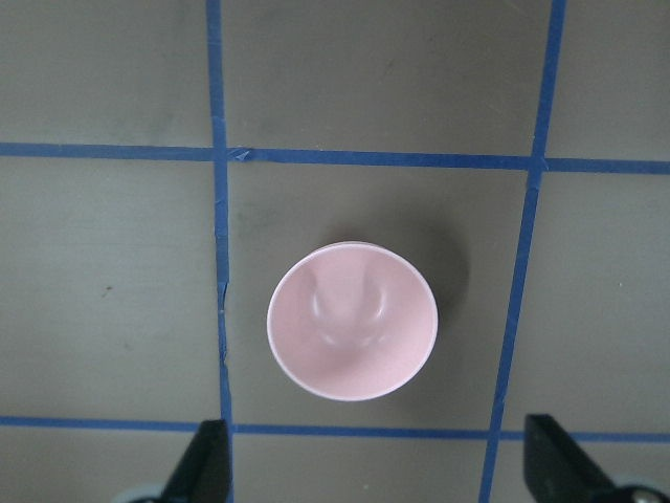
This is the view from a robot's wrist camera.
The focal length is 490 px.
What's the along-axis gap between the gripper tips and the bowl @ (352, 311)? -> 23.3 cm
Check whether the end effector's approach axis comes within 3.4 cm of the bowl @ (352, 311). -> yes
